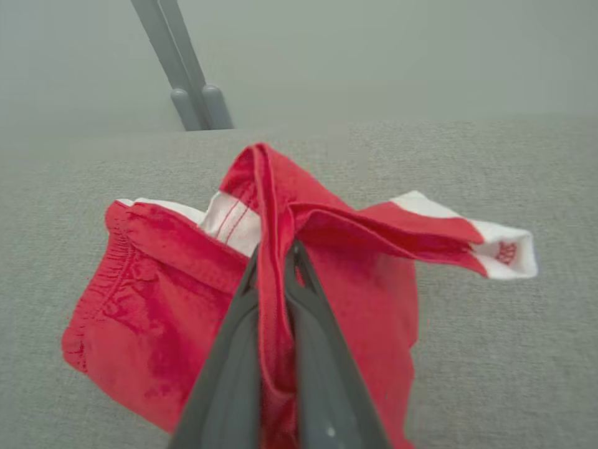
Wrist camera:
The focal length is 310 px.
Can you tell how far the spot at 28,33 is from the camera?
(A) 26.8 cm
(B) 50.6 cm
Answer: (B) 50.6 cm
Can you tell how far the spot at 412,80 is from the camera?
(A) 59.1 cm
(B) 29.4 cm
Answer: (A) 59.1 cm
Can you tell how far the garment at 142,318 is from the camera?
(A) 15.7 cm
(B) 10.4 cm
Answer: (A) 15.7 cm
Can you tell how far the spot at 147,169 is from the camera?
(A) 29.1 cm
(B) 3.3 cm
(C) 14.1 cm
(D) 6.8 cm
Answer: (A) 29.1 cm
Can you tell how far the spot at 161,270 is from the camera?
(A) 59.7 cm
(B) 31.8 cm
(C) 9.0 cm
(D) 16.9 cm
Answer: (D) 16.9 cm
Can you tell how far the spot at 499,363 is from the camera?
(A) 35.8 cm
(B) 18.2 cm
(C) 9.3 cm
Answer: (B) 18.2 cm
